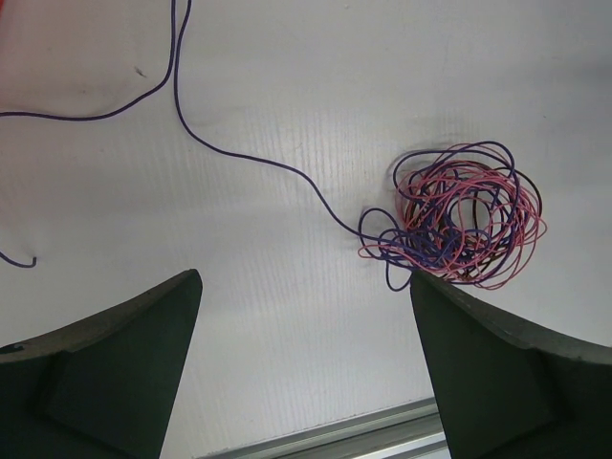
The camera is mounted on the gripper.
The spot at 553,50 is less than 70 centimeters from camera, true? yep
